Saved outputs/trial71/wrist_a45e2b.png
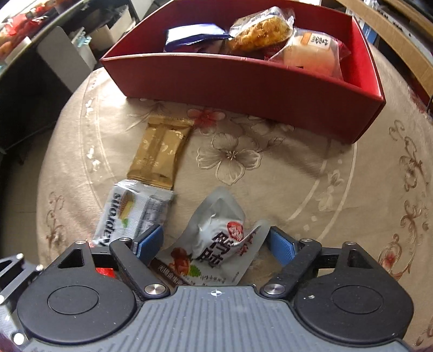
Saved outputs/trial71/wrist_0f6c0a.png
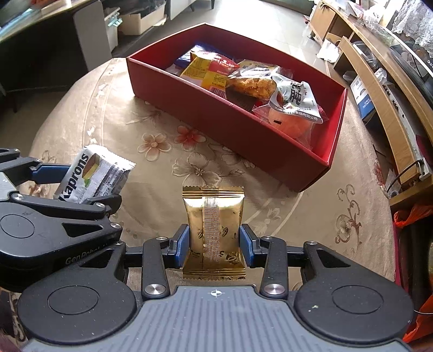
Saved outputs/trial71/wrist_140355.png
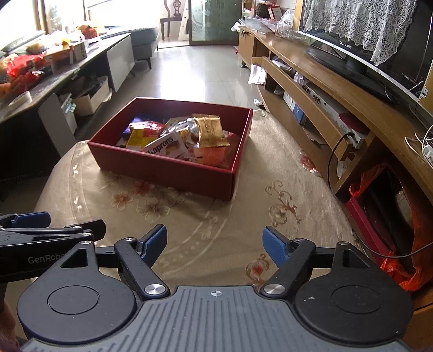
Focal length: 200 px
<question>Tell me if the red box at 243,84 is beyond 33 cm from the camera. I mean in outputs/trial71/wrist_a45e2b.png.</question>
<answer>No</answer>
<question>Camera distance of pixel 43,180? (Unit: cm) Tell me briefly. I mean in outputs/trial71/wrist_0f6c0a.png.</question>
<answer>Maybe 12.2 cm.</answer>
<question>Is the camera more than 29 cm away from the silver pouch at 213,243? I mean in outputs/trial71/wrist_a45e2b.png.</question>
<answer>No</answer>
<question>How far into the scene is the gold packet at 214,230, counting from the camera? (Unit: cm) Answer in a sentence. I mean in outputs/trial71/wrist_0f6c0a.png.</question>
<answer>I'd estimate 13.8 cm.</answer>
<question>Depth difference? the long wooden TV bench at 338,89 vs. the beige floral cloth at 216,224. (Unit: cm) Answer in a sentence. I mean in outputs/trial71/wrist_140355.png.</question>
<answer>It's 11.4 cm deeper.</answer>
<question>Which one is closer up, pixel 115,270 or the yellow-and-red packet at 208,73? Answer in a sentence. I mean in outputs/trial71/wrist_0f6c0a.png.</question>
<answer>Pixel 115,270 is in front.</answer>
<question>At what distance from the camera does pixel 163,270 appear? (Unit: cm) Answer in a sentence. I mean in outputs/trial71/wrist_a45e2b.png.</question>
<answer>That's 14.7 cm.</answer>
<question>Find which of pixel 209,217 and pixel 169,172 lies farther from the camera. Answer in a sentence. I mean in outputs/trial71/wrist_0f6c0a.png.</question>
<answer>It would be pixel 169,172.</answer>
